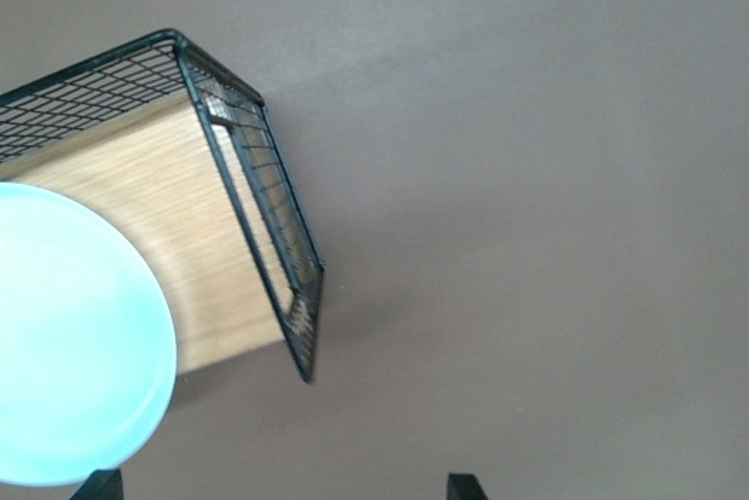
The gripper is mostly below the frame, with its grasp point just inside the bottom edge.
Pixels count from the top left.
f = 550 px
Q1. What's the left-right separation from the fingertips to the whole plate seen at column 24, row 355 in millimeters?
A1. Left by 173 mm.

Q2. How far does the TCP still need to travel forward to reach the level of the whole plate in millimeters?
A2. Around 176 mm.

